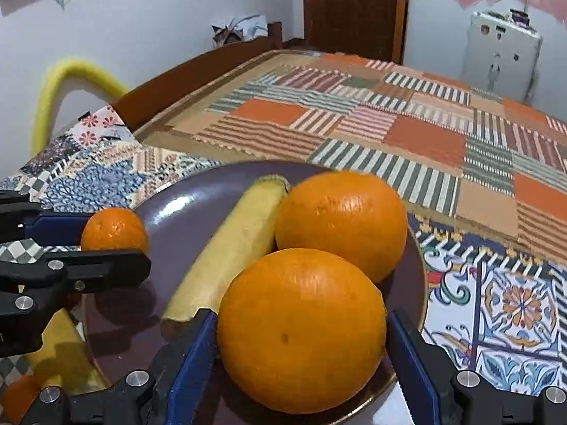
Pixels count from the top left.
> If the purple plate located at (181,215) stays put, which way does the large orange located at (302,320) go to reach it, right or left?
left
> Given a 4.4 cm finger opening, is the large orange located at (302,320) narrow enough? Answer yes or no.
no
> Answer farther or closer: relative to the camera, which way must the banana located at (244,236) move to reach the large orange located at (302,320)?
closer
